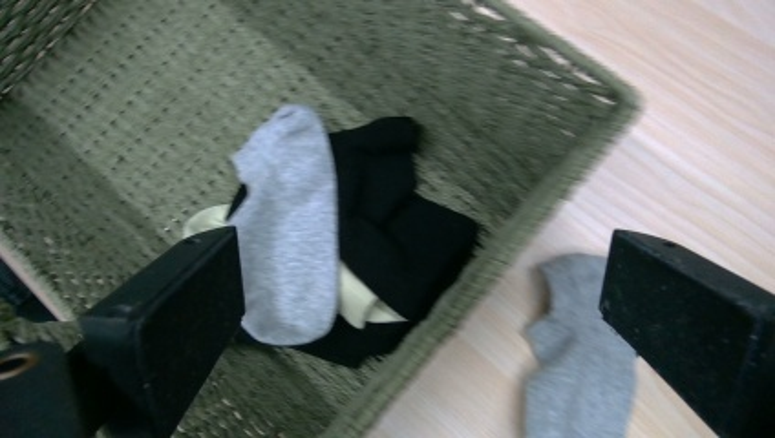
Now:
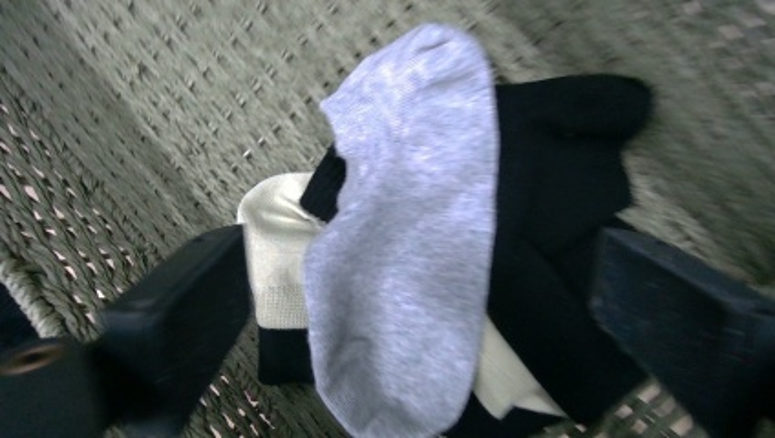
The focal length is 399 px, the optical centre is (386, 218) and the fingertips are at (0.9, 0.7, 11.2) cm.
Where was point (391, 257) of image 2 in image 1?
[276, 234]
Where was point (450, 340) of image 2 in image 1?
[320, 281]
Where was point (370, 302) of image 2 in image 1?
[267, 263]
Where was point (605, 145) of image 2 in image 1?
[402, 156]
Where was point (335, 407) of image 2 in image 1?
[247, 325]
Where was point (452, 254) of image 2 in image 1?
[313, 227]
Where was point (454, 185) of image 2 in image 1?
[309, 187]
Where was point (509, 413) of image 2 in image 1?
[366, 326]
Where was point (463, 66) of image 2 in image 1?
[305, 123]
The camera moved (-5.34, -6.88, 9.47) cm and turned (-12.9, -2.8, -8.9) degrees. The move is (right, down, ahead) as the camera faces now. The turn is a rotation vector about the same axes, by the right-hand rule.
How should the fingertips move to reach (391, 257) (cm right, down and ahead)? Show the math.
Same point in image 1: (276, 234)
Lens distortion: small
With the camera's turn undone = (276, 234) rotated by (12.9, 2.8, 8.9) degrees = (301, 128)
Shift in y = 128 − 257 = -129 px
Pixels from centre = 128 − 218 = -90 px
Depth = (focal length × move down − pixels from centre × move ahead) ÷ shift = (399 × (-6.88) − (-90) × 9.47) ÷ (-129) = (-2745.12 − (-852.3)) ÷ (-129) = -1892.82 ÷ (-129) = 14.7 cm
Right of the camera = (x − centre x) × depth ÷ focal length = (391 − 386) × 14.7 ÷ 399 = 0.2 cm
Down from the camera = (y − centre y) × depth ÷ focal length = (257 − 218) × 14.7 ÷ 399 = 1.4 cm
Offset = (right, down, depth) − fingertips = (0.2, 1.4, 14.7) − (0.9, 0.7, 11.2) = (-0.7, 0.7, 3.5) cm
Would closing now pinch that exact spot? no
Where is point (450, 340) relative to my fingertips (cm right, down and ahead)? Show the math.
Same point in image 1: (320, 281)
Lens distortion: small
With the camera's turn undone = (320, 281) rotated by (12.9, 2.8, 8.9) degrees = (338, 182)
Shift in y = 182 − 340 = -158 px
Pixels from centre = 182 − 218 = -36 px
Depth = (focal length × move down − pixels from centre × move ahead) ÷ shift = (399 × (-6.88) − (-36) × 9.47) ÷ (-158) = (-2745.12 − (-340.92)) ÷ (-158) = -2404.2 ÷ (-158) = 15.2 cm
Right of the camera = (x − centre x) × depth ÷ focal length = (450 − 386) × 15.2 ÷ 399 = 2.4 cm
Down from the camera = (y − centre y) × depth ÷ focal length = (340 − 218) × 15.2 ÷ 399 = 4.6 cm
Offset = (right, down, depth) − fingertips = (2.4, 4.6, 15.2) − (0.9, 0.7, 11.2) = (1.5, 3.9, 4.0) cm
Would closing now pinch that exact spot? no
